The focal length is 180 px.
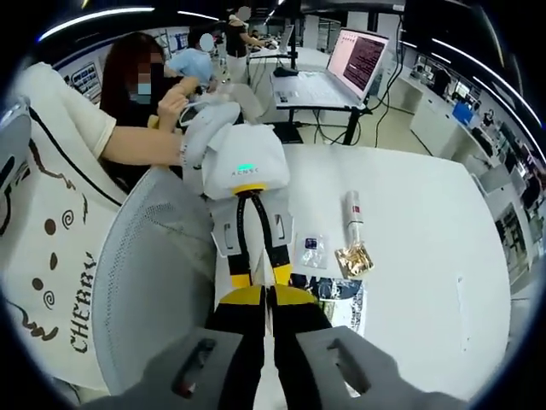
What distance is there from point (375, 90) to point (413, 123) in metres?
1.205

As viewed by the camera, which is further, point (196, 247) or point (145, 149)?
point (196, 247)

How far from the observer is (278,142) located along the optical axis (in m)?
0.134

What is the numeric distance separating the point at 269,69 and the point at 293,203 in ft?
5.343

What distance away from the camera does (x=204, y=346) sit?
4.7cm

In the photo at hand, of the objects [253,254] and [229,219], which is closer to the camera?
[229,219]

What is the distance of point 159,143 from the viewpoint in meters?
0.245

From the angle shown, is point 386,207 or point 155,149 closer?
point 155,149

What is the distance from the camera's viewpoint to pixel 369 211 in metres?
0.369

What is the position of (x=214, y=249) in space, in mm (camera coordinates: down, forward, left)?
(91, 350, 114)

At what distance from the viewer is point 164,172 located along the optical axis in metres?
0.253

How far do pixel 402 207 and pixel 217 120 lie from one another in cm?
45.9

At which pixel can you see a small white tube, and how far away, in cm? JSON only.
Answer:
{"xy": [352, 210], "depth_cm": 33.9}

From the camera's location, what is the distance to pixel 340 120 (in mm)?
1843

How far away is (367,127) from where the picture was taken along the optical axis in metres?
1.973

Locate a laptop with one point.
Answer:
[363, 56]

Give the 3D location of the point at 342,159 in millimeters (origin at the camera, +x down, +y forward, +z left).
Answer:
(-130, 469, -204)

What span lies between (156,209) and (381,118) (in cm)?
301.8

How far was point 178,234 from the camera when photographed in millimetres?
289
